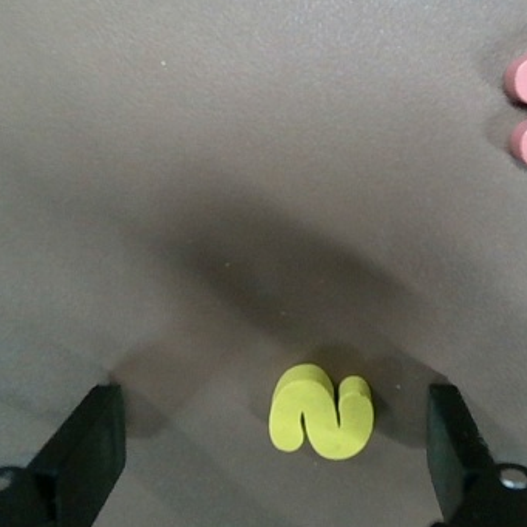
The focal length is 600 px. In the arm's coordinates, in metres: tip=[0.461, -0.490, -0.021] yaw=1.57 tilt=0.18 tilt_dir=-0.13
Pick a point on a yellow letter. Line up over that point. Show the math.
Yellow letter: at (303, 391)
Where the gripper would land: (276, 404)
Gap right in the image ≈ 0.008 m
Gap up in the image ≈ 0.018 m
Image right, in the arm's axes = (cos(yaw), sin(yaw)) = (cos(1.57), sin(1.57)) = (0.001, 1.000)
Image up, in the arm's axes = (-sin(yaw), cos(yaw)) = (-1.000, 0.001)
Move = gap right · image right + gap up · image up = 0.008 · (0.001, 1.000) + 0.018 · (-1.000, 0.001) = (-0.018, 0.008) m
New position = tip + move = (0.461, -0.490) + (-0.018, 0.008) = (0.443, -0.482) m
Distance to move = √((-0.018)² + 0.008²) = 0.01970 m
Lined up to begin with (within 0.02 m)? 0.01970 < 0.02, so yes
